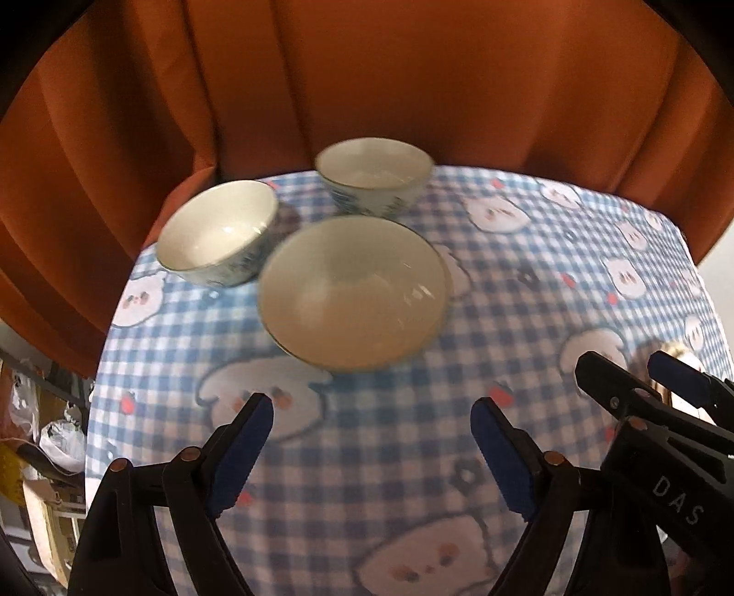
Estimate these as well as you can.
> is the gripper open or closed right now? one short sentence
The gripper is open.
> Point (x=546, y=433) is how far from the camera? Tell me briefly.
19.5 cm, roughly.
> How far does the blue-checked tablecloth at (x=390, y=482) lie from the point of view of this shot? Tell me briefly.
About 18.2 cm.
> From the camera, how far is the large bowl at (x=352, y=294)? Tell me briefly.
Looks like 22.7 cm.
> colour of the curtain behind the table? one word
orange
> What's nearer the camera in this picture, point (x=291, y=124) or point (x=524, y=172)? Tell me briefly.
Point (x=291, y=124), it seems.
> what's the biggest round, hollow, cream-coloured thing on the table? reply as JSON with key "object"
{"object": "bowl"}
